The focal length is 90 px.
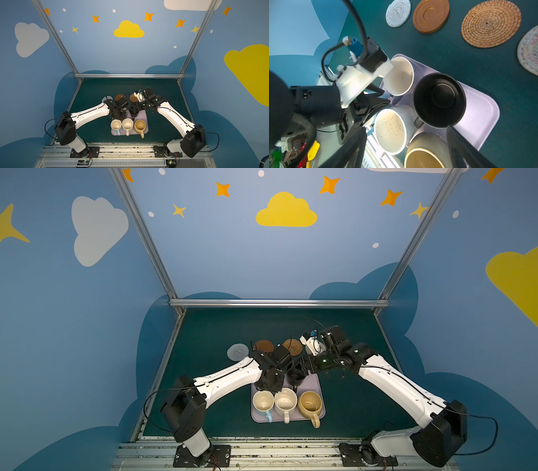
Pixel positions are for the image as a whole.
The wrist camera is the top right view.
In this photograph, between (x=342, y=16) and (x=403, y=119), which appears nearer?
(x=403, y=119)

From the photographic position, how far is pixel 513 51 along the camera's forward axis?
0.658 ft

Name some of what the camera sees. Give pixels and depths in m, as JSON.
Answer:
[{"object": "black mug", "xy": [439, 100], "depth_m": 0.250}, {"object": "tray", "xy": [480, 110], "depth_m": 0.215}]

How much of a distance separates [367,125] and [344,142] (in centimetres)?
9.9

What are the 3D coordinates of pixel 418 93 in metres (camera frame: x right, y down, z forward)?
(0.029, 0.031, 0.193)

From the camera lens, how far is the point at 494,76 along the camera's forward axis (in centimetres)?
21.1

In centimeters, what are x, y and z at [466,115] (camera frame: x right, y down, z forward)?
(15.1, 8.5, 22.6)

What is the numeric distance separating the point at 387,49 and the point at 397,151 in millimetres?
301

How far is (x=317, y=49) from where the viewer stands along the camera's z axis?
1.704 feet

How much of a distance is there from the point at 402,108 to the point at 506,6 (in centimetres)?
32.5

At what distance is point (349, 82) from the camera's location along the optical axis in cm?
13.1

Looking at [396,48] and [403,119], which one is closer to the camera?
[403,119]

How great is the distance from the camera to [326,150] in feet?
1.52

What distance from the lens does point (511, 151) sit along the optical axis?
0.19 meters

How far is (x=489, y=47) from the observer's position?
0.721 feet

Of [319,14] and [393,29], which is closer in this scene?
[393,29]

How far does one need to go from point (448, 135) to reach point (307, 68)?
2.459 ft

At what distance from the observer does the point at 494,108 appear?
0.660 ft
